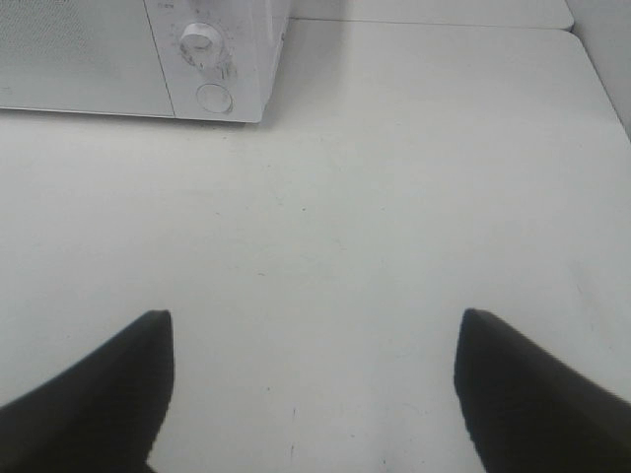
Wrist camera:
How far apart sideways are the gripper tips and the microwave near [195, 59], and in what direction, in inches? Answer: Close to 4.0 in left.
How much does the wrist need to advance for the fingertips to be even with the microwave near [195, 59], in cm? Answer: Roughly 36.9 cm ahead of the tips.
